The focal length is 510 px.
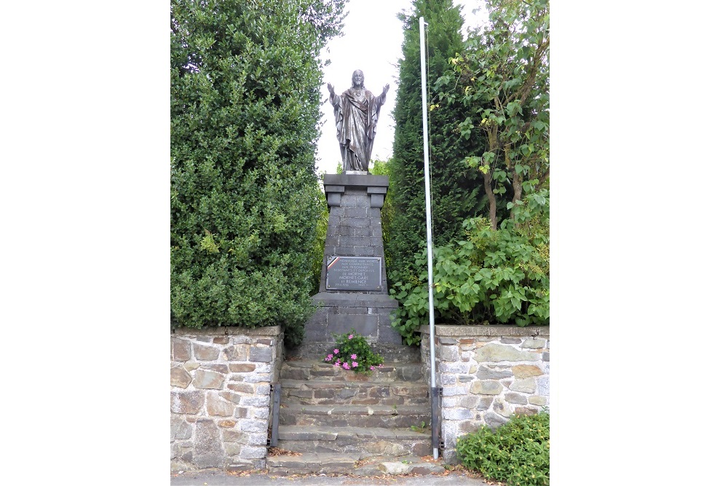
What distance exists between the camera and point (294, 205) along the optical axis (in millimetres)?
4352

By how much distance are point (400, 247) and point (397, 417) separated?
2.50 m

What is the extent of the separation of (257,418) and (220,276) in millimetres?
1204

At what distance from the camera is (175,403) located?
416 cm

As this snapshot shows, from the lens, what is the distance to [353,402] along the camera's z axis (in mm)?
4887

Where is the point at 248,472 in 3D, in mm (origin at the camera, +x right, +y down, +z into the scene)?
(-937, 1863, 4113)

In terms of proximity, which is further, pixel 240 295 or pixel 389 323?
pixel 389 323

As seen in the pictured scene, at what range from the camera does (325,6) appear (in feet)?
17.1

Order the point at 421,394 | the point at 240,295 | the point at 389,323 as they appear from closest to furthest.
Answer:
the point at 240,295 < the point at 421,394 < the point at 389,323

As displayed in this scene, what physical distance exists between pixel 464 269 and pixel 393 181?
9.48 feet

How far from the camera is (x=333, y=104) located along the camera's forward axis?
23.5 ft

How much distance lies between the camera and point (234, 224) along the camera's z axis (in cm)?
424

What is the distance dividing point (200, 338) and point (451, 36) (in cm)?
491

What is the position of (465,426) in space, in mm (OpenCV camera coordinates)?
(889, 1606, 4434)

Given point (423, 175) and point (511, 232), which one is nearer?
point (511, 232)

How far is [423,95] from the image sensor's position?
4520 mm

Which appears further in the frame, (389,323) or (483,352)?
(389,323)

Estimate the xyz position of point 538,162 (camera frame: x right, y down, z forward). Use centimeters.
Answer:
(194, -89, 563)

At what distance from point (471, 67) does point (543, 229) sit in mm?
2238

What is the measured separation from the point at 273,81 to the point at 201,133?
0.77 meters

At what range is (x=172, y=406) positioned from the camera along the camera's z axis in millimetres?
4164

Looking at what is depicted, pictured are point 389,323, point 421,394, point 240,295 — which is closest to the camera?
point 240,295

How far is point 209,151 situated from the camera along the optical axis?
168 inches
